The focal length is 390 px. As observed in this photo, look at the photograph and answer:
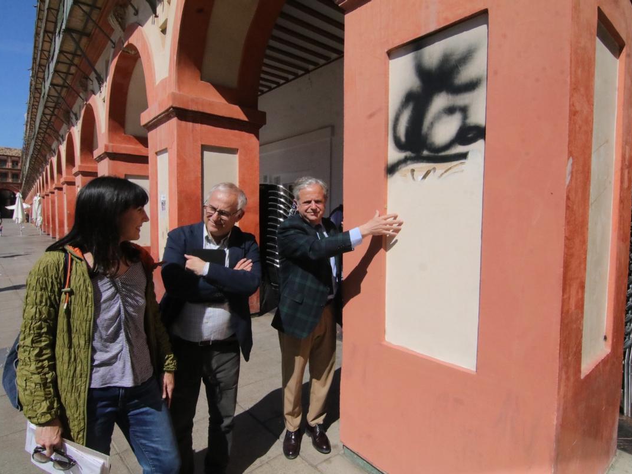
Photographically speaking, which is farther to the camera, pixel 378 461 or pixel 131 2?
pixel 131 2

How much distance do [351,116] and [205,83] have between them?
3604 mm

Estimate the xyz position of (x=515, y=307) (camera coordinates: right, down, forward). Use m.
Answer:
(0.83, 0.29, 1.64)

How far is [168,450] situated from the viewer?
1.67 m

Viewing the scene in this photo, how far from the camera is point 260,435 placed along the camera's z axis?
276 centimetres

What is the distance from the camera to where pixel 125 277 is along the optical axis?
1.64 m

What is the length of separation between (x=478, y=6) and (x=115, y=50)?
7357 mm

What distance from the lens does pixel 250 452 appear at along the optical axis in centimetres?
255

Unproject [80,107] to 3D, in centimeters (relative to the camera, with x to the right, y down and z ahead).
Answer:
(-679, -374, 1125)

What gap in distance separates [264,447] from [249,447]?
0.34ft

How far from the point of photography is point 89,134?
11.1 metres

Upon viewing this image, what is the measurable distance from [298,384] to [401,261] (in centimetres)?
107

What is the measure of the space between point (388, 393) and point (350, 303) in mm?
538

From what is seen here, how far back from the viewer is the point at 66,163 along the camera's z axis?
1512cm

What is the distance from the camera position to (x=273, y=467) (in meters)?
2.42

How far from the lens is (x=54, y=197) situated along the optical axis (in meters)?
19.7

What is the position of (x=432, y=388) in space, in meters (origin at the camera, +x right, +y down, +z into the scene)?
(0.58, 0.76, 1.96)

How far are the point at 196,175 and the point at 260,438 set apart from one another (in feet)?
11.2

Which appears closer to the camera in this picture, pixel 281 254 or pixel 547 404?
pixel 547 404

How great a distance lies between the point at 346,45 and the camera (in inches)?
90.9

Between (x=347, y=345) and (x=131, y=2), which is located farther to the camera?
(x=131, y=2)

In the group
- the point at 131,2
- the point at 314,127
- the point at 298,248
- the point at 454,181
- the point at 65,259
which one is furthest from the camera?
the point at 314,127

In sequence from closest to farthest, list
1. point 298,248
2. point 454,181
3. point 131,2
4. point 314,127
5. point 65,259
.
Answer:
point 65,259
point 454,181
point 298,248
point 131,2
point 314,127
